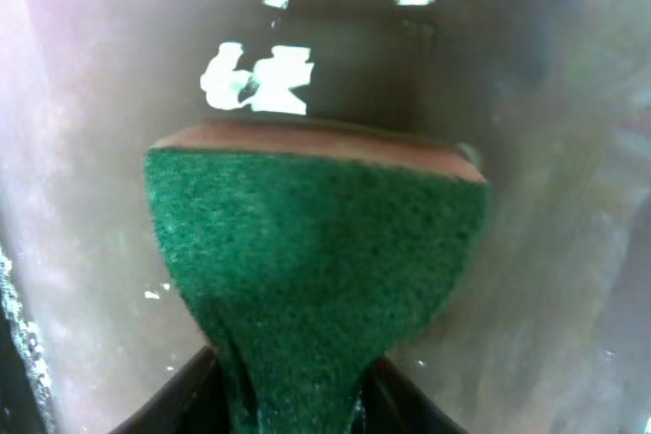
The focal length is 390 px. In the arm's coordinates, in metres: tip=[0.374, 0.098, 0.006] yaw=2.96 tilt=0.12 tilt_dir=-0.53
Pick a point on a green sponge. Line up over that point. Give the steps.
Green sponge: at (315, 245)
Going straight down, the gripper lands at: (288, 359)
Offset right in the image: about 0.006 m
Offset up in the image: about 0.039 m
Image right, in the arm's axes = (cos(yaw), sin(yaw)) = (cos(2.96), sin(2.96)) = (-0.984, 0.181)
Image up, in the arm's axes = (-sin(yaw), cos(yaw)) = (-0.181, -0.984)
Move = offset right * image right + offset up * image up = 0.006 * (-0.984, 0.181) + 0.039 * (-0.181, -0.984) = (-0.013, -0.037) m
New position = tip + move = (0.374, 0.098) + (-0.013, -0.037) = (0.361, 0.061) m
Length of the move = sqrt((-0.013)^2 + (-0.037)^2) = 0.039 m
Lined up already (within 0.02 m)? 0.039 >= 0.02, so no
